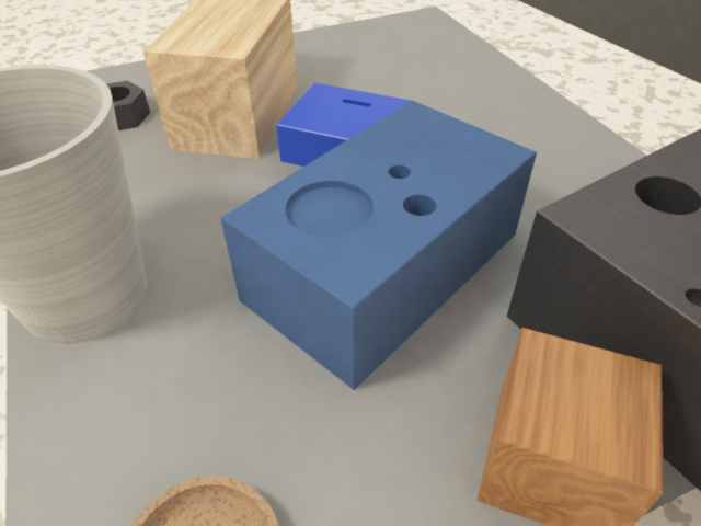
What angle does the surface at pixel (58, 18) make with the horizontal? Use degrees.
0

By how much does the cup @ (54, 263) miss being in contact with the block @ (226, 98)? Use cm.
8.3

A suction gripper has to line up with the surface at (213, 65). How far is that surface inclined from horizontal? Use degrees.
90

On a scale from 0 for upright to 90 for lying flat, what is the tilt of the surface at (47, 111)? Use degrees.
7

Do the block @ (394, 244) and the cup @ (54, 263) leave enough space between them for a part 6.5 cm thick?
no

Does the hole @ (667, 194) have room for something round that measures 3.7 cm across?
no

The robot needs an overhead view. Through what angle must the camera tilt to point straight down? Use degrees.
45

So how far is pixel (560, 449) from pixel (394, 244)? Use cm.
8.9

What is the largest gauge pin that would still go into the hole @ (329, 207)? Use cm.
3.5

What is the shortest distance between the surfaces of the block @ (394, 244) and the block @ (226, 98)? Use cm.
7.8

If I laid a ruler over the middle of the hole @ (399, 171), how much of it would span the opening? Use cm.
1.0

